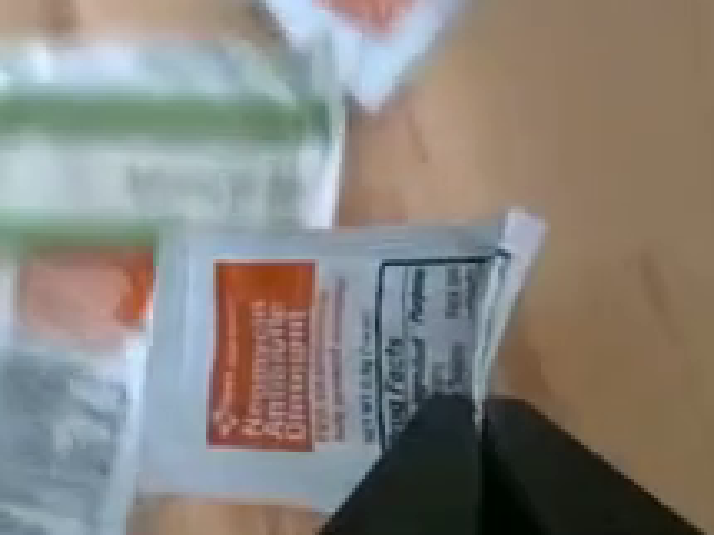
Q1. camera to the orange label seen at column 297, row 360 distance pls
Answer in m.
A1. Roughly 0.15 m from the viewpoint.

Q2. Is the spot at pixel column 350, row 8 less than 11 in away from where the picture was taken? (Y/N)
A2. Y

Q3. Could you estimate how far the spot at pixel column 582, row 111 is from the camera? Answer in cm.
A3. The spot at pixel column 582, row 111 sits about 15 cm away.

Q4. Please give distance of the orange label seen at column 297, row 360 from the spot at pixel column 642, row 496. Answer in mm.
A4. Estimated: 78 mm.

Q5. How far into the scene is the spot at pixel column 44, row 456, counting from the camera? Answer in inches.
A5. It's roughly 6 in from the lens.

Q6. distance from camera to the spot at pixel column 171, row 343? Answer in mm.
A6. The spot at pixel column 171, row 343 sits about 157 mm away.

